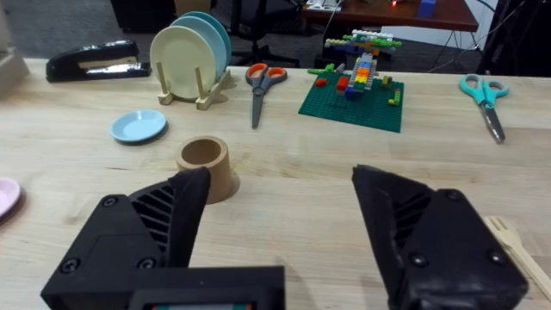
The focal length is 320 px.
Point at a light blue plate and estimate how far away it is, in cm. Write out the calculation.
Position in the image: (142, 123)
Opposite edges: (111, 126), (164, 126)
Apparent size = 164 - 111 = 53 px
True size: about 7.9 cm
Distance from the camera = focal length * true size / apparent size = 320 * 7.9 / 53 = 47.7 cm
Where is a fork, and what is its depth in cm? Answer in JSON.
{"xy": [505, 233], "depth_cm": 33.2}
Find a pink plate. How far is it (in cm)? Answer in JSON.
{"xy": [10, 189], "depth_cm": 37.2}
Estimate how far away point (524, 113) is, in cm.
51.7
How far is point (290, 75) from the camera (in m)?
0.615
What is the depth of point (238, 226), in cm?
34.4
